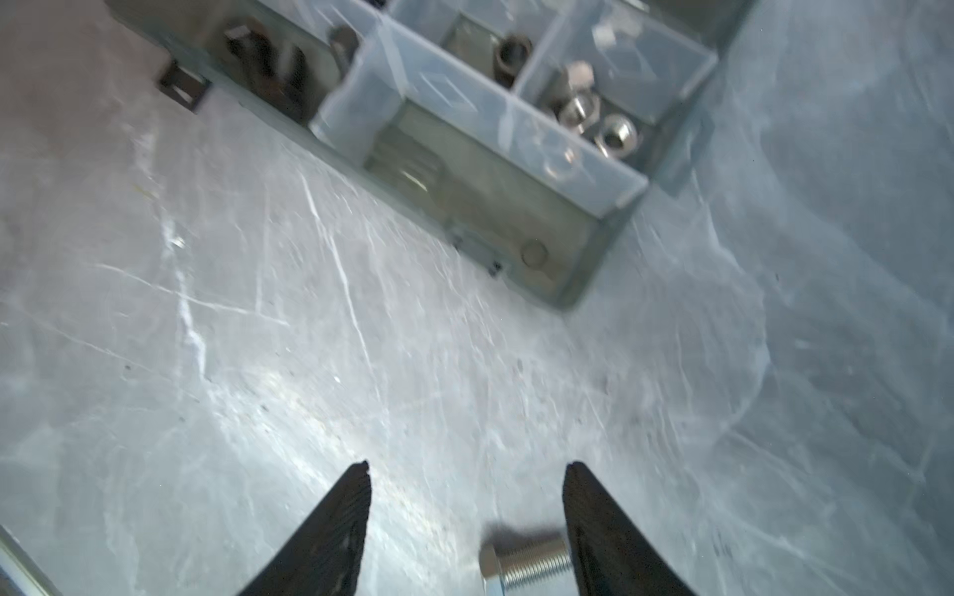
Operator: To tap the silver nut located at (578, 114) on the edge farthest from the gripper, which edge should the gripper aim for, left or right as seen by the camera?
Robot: right
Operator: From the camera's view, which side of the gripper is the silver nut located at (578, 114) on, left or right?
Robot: right
